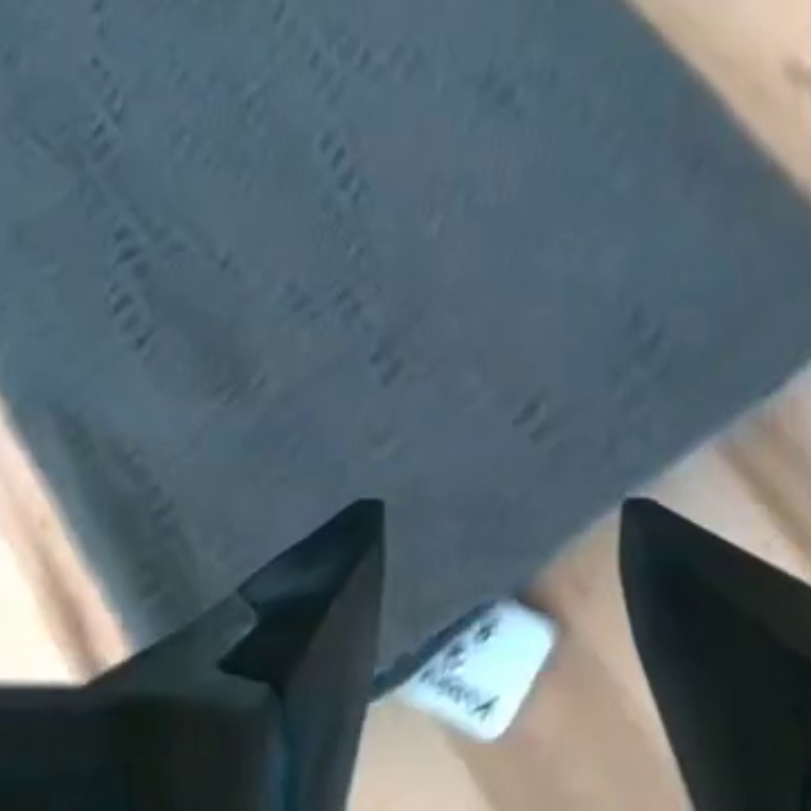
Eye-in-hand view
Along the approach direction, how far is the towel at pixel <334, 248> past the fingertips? 0.098 meters.
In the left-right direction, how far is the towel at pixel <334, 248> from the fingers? Left: 0.040 meters.
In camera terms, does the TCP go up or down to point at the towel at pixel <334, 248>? Up.
